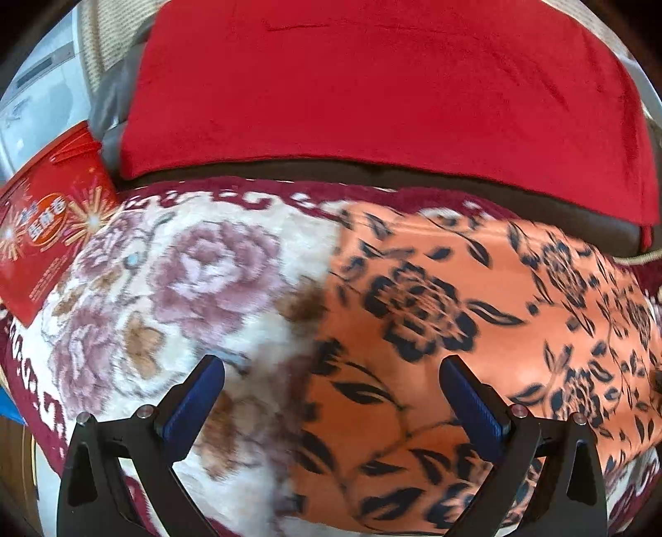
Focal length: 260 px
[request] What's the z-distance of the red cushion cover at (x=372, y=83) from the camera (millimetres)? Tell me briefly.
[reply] In this image, the depth of the red cushion cover at (x=372, y=83) is roughly 265 millimetres.
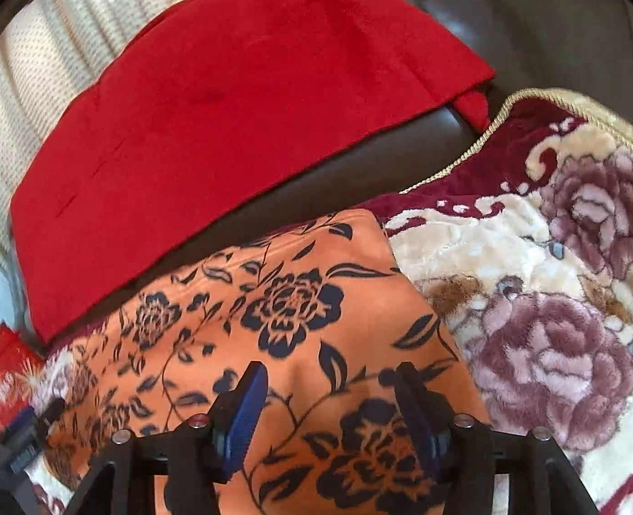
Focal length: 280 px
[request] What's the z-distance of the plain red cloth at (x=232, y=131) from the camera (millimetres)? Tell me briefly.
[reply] In this image, the depth of the plain red cloth at (x=232, y=131) is roughly 379 millimetres.
